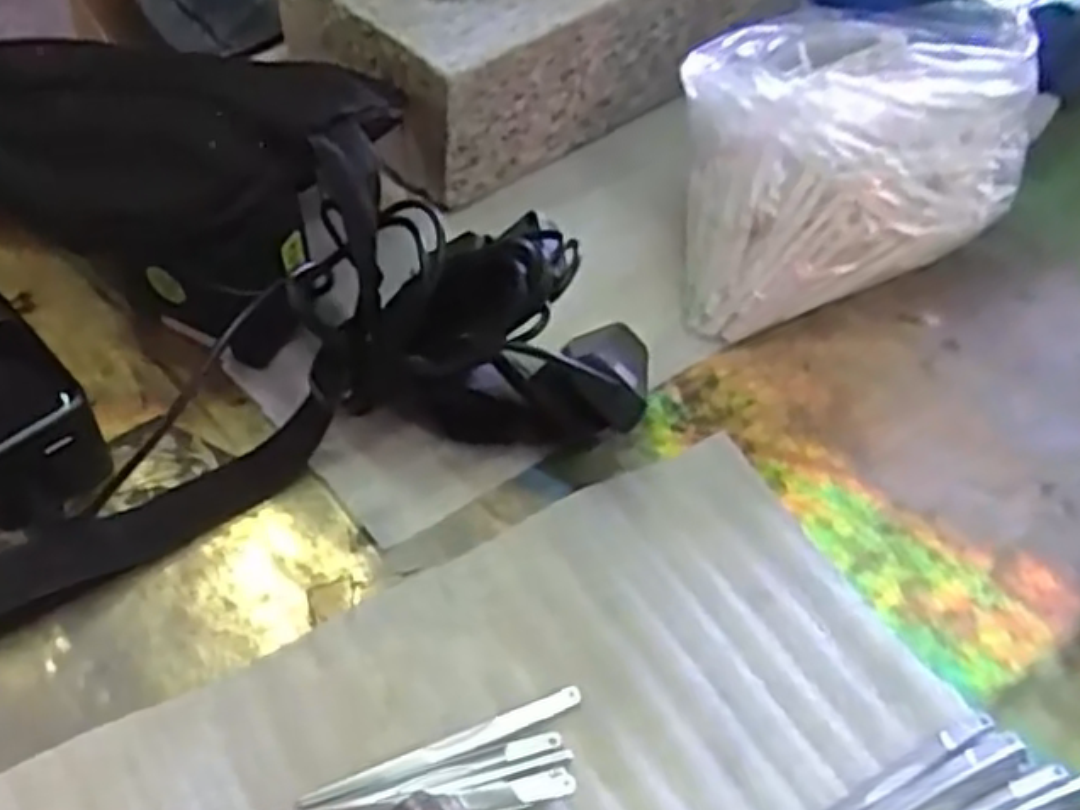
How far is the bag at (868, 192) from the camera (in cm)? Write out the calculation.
Edges: (687, 104), (1058, 106)
Physical size ≈ 16.8 cm
Size in pixels = √((1058 - 687)² + (106 - 104)²) = 371 px
Focal length ≈ 1030 px
Depth = focal length × physical size / size in pixels = 1030 × 16.8 / 371 = 46.6 cm
